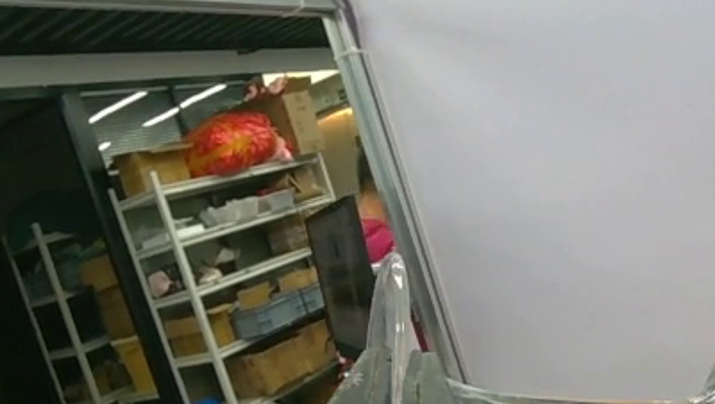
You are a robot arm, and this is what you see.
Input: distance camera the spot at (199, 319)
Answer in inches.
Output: 179.9 inches
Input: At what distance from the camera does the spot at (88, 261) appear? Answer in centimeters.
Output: 465.2 centimeters
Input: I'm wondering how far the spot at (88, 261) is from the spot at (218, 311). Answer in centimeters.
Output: 80.5 centimeters
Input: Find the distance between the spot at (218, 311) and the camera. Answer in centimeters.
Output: 464.9 centimeters
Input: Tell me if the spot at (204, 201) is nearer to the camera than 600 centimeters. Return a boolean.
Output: true
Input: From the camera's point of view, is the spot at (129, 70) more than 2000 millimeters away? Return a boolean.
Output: true
